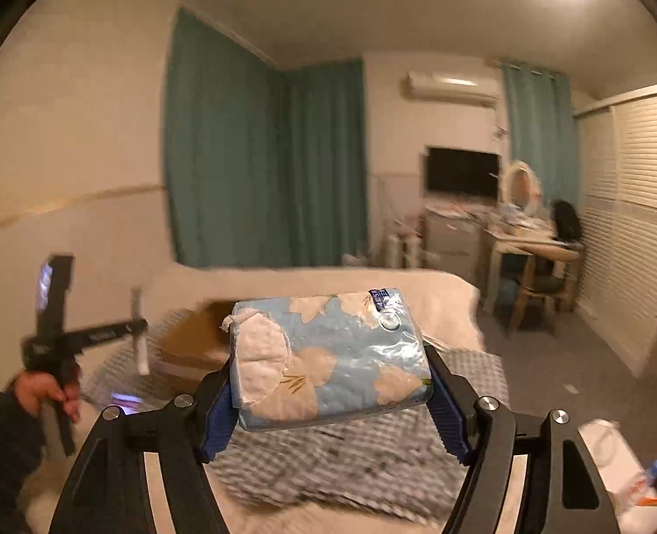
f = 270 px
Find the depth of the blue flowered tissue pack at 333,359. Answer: 10.0 cm
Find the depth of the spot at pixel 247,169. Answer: 214.1 cm
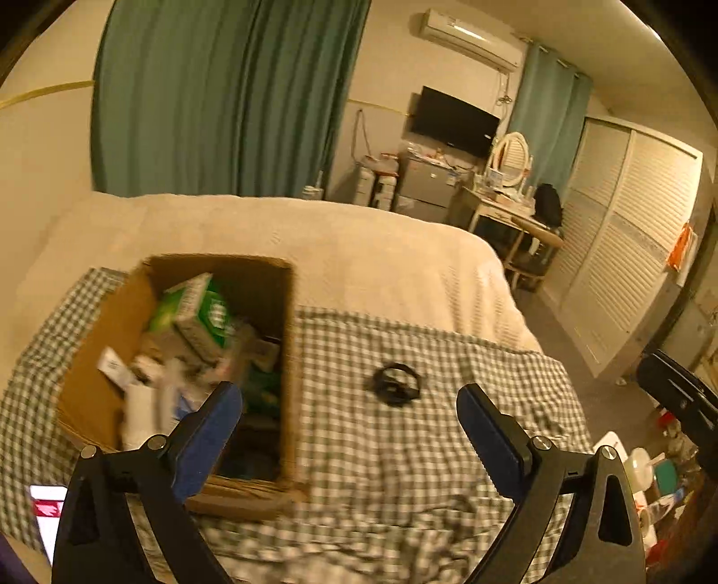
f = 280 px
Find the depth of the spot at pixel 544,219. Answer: 194.3 cm
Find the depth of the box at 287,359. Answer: 22.9 cm
